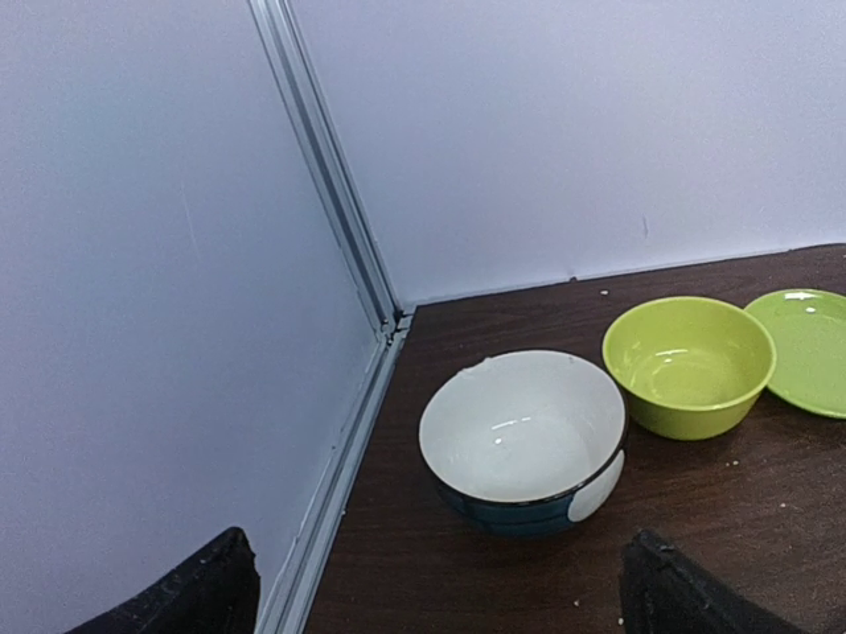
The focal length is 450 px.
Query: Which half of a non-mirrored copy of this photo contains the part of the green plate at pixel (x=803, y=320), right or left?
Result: Right
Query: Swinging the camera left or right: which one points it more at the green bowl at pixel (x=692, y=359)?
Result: Right
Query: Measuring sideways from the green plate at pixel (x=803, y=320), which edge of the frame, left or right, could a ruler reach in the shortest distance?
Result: Right
